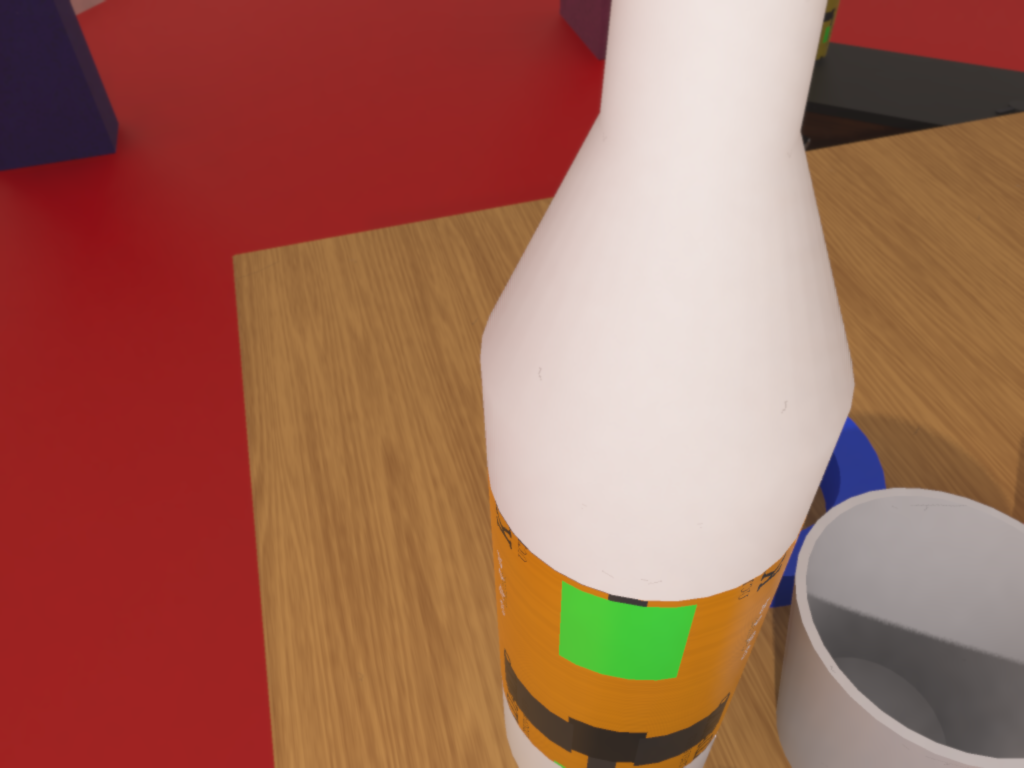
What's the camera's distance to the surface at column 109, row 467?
~1.298 meters.
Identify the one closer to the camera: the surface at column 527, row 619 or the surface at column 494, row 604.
The surface at column 527, row 619.
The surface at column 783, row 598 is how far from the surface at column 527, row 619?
~0.166 meters.
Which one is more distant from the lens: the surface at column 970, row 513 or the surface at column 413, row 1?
The surface at column 413, row 1.
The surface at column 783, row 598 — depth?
~0.327 meters.
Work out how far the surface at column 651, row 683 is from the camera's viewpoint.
~0.197 meters.
